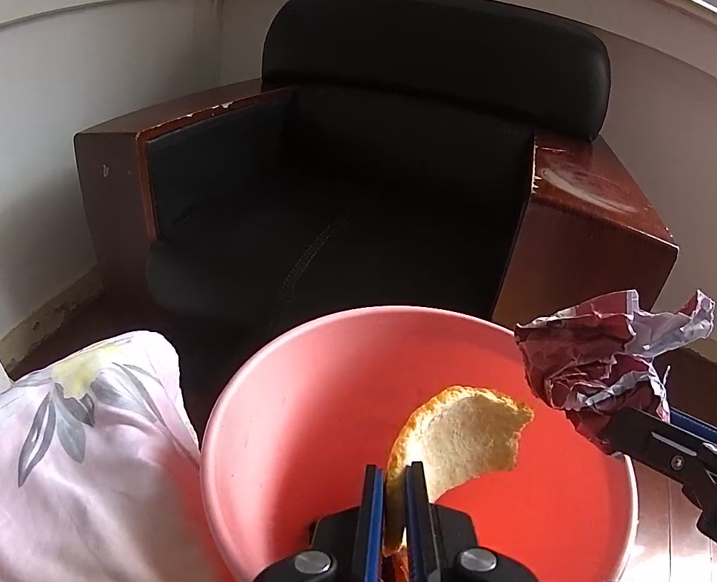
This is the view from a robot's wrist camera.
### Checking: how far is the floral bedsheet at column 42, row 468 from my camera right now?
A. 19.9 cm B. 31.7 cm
A

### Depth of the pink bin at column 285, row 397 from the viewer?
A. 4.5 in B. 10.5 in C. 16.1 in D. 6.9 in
B

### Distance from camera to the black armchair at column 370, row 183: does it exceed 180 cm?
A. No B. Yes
A

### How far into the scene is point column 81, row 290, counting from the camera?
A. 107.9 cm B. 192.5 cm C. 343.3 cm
A

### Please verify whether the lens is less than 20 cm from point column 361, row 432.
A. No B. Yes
A

